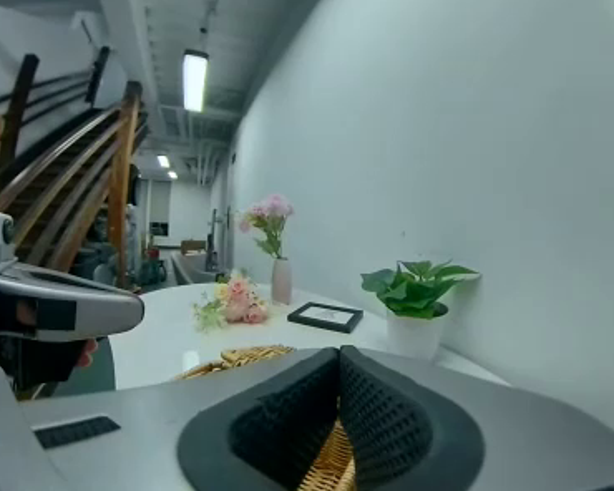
Find the distance between the point at <181, 82> and the camera. Give it in feet.
Around 8.9 feet.

Please determine how far apart the point at <533, 286> and the point at <194, 100> are. Give it in feet.
Around 10.7 feet.

Camera-to-point at <194, 100> range in feet?
Around 8.3 feet.

